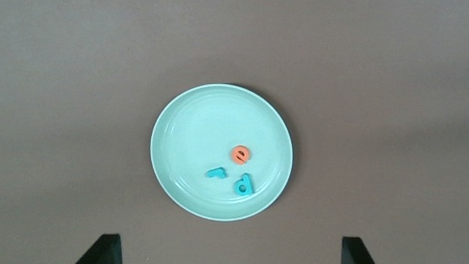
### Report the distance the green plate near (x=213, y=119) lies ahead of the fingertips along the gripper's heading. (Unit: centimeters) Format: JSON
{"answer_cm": 36.7}

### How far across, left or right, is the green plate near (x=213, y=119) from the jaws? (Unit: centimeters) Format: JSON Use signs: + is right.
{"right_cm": -5.1}

